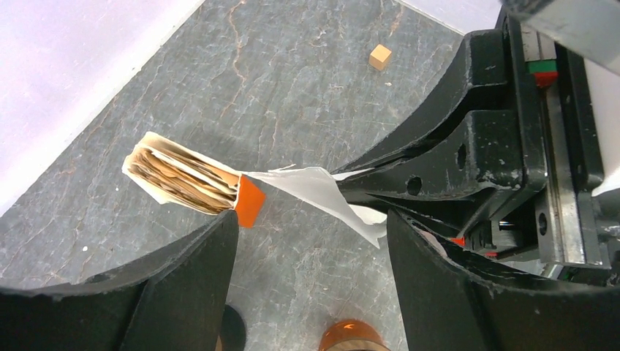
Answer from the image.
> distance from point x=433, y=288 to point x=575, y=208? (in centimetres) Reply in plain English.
Going straight from point x=433, y=288 to point x=575, y=208 covers 4.2 cm.
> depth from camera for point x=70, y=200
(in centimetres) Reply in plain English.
Along the camera's viewing axis, point x=70, y=200 is 49.5 cm out.
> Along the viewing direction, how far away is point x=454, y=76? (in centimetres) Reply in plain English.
The estimated depth of point x=454, y=76 from the camera is 10.4 cm.
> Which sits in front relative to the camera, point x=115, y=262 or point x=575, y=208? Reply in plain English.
Point x=115, y=262 and point x=575, y=208 differ in depth, and the closer of them is point x=575, y=208.
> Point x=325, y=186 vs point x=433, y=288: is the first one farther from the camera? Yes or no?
yes
